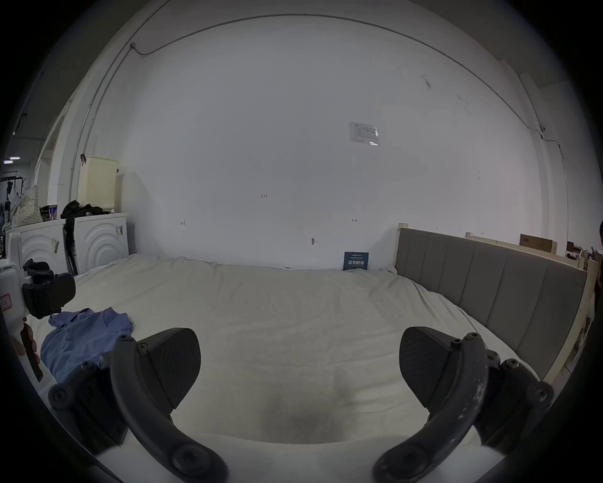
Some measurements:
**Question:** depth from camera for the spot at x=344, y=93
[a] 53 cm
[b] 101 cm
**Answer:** [b] 101 cm

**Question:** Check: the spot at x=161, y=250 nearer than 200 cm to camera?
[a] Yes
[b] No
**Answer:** [a] Yes

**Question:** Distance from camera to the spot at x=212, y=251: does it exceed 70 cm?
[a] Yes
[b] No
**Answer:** [a] Yes

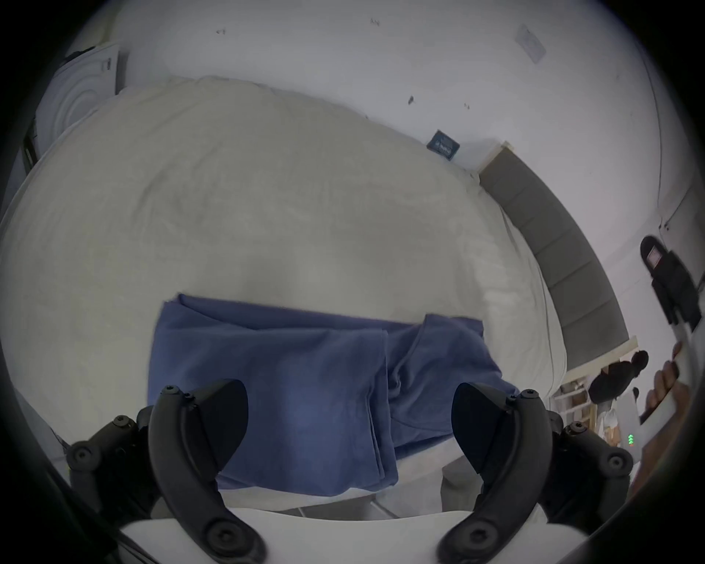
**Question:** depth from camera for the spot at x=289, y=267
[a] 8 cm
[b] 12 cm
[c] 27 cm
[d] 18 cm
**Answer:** [c] 27 cm

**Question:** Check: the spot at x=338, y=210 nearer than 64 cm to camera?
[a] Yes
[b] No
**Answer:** [a] Yes

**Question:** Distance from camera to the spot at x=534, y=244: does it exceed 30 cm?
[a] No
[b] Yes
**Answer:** [b] Yes

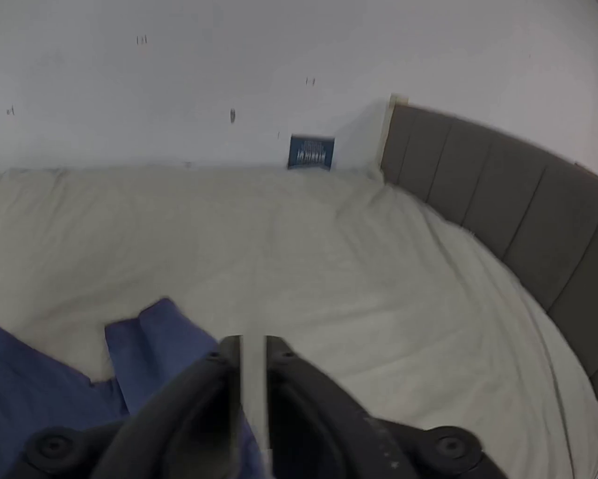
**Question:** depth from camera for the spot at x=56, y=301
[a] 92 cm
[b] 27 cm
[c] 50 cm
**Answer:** [b] 27 cm

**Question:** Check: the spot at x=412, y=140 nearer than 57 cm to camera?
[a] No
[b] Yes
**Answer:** [a] No

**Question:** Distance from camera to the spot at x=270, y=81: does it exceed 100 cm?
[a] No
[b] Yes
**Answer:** [a] No

